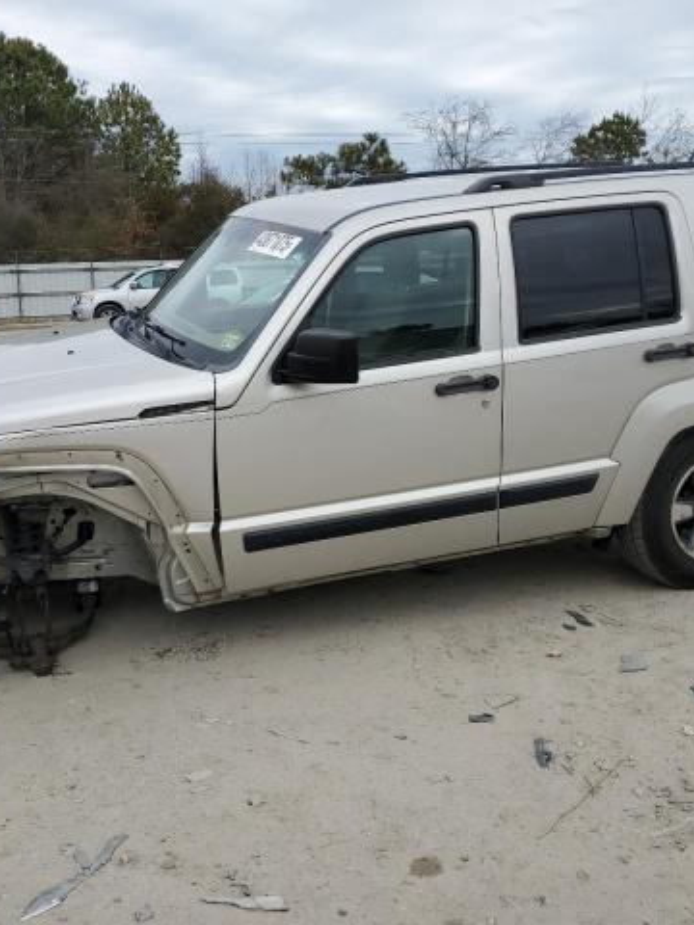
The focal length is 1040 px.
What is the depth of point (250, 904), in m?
2.871
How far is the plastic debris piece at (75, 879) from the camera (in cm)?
296.5
